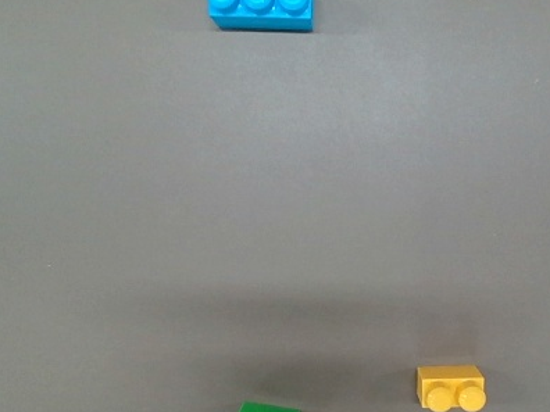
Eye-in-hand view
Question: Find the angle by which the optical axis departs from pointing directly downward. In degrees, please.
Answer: Approx. 7°

